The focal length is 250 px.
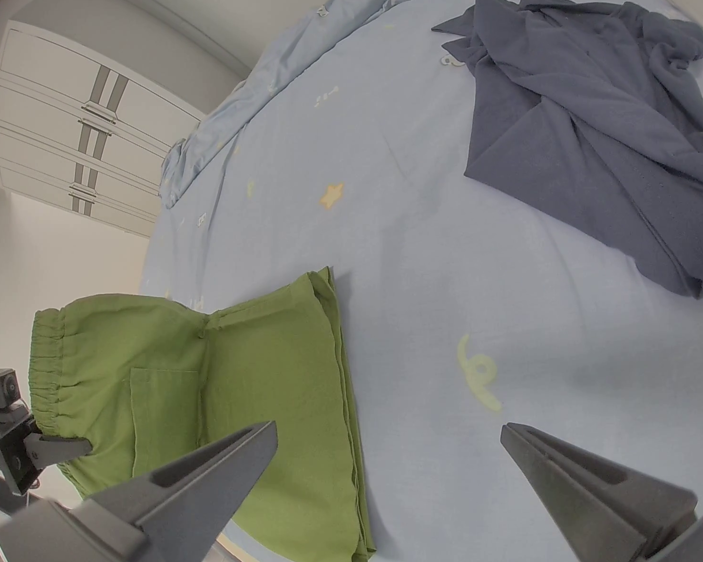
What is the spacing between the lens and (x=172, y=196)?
0.862m

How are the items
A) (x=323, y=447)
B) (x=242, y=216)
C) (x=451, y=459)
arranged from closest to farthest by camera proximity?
(x=451, y=459), (x=323, y=447), (x=242, y=216)

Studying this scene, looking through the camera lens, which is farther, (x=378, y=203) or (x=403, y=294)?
(x=378, y=203)

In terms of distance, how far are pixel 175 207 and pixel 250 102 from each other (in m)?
0.519

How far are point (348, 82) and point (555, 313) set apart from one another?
43.4cm

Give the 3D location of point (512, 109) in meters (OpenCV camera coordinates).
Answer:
(0.133, -0.155, 0.164)

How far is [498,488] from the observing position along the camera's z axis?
10.3cm

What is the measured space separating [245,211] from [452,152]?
33.5cm

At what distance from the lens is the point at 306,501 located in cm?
17.6

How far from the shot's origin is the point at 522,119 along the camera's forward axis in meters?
0.153

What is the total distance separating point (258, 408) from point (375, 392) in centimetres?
14.3

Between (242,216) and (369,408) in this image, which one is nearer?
(369,408)

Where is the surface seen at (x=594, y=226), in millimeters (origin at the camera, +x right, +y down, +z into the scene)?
(149, -39, 108)

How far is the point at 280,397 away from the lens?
228 mm

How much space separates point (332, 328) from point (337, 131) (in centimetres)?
26.3

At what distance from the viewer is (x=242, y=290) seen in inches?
13.05

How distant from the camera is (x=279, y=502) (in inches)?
7.31

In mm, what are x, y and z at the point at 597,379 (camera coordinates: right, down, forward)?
(140, 54, 91)

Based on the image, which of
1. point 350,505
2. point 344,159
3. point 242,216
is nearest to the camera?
point 350,505

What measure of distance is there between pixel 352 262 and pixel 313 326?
0.222 ft

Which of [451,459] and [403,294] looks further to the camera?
[403,294]

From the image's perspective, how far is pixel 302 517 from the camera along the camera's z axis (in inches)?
6.57

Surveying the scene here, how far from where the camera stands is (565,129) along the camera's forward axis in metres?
0.121
